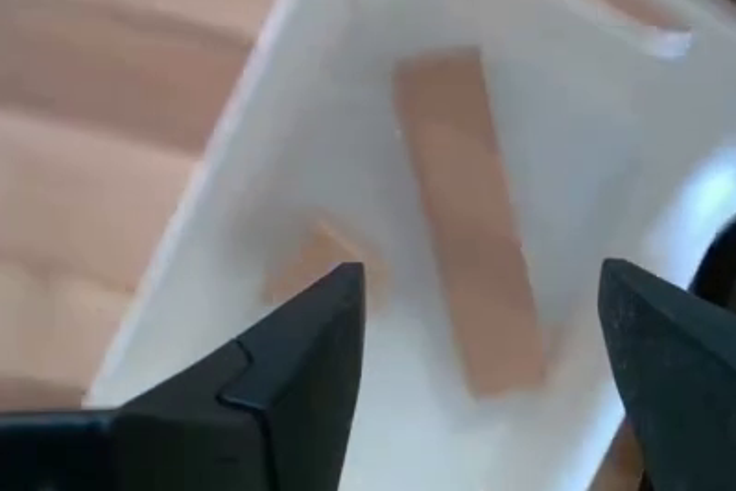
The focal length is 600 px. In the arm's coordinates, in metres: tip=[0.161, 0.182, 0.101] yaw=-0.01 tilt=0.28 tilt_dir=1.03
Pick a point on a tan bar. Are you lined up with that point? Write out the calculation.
Tan bar: pixel (465, 218)
Going straight down, the gripper lands at: (418, 195)
Gap right in the picture: about 0.017 m
Gap up in the picture: about -0.009 m
Picture right, in the arm's axes = (cos(yaw), sin(yaw)) = (cos(-0.01), sin(-0.01)) = (1.000, -0.010)
Picture up, in the arm's axes = (-sin(yaw), cos(yaw)) = (0.010, 1.000)
Move = gap right * picture right + gap up * picture up = 0.017 * (1.000, -0.010) + (-0.009) * (0.010, 1.000) = (0.017, -0.009) m
New position = tip + move = (0.161, 0.182) + (0.017, -0.009) = (0.178, 0.173) m
Distance to move = sqrt(0.017^2 + (-0.009)^2) = 0.019 m
Lined up (within 0.02 m)? 0.019 < 0.02, so yes
